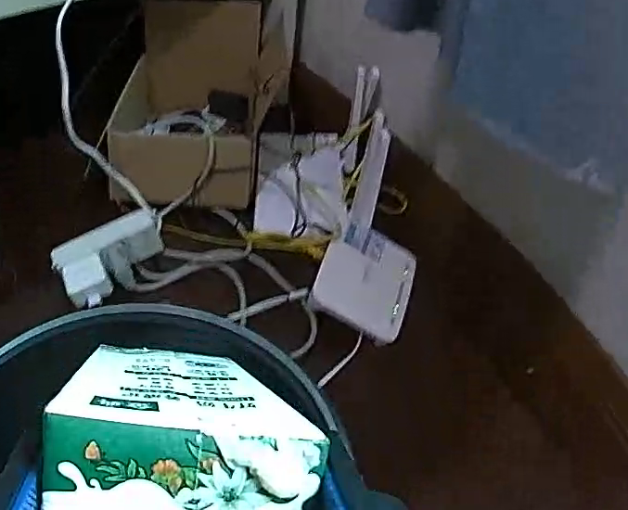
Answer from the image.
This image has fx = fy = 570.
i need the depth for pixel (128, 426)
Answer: 9.2cm
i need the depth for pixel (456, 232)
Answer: 75.9cm
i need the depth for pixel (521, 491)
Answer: 53.6cm
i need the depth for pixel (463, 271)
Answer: 74.9cm
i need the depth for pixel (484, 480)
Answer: 54.1cm
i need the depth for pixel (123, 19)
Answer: 87.1cm
